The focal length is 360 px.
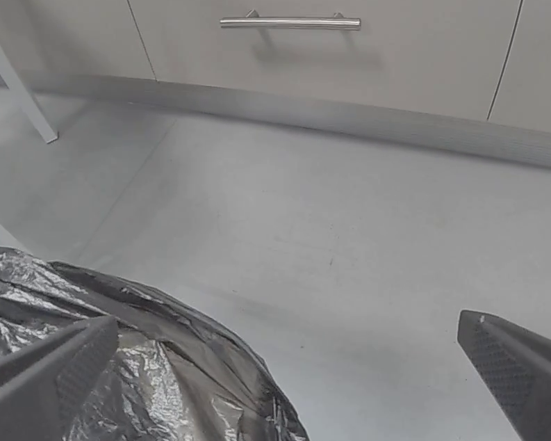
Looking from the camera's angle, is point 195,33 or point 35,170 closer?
point 195,33

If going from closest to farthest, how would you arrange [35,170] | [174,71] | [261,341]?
1. [261,341]
2. [174,71]
3. [35,170]

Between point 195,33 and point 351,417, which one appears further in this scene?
point 195,33

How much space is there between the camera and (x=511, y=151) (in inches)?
18.12

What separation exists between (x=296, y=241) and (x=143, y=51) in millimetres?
341

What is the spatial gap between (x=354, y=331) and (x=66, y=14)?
1.928 feet

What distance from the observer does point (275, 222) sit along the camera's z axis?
0.472 metres

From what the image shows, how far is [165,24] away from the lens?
40.8cm

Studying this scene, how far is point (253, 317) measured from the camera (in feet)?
1.323

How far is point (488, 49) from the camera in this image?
0.985ft

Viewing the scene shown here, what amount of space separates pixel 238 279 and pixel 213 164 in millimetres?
198

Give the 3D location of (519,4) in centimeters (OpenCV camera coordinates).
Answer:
(23.0, -18.8, 25.2)

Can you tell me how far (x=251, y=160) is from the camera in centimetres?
54.1

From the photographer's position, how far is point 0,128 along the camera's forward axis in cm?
68.7

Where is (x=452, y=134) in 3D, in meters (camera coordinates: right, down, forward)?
(0.257, -0.115, 0.475)

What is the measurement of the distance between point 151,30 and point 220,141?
0.690ft

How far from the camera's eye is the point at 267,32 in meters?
0.373

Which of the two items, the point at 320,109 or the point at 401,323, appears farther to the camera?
the point at 320,109

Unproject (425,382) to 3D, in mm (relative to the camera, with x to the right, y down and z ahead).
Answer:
(147, 166, 342)

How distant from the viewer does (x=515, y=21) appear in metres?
0.266

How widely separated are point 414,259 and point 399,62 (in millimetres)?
227

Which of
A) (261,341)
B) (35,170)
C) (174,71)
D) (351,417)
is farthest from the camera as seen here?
(35,170)

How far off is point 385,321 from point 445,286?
0.269ft
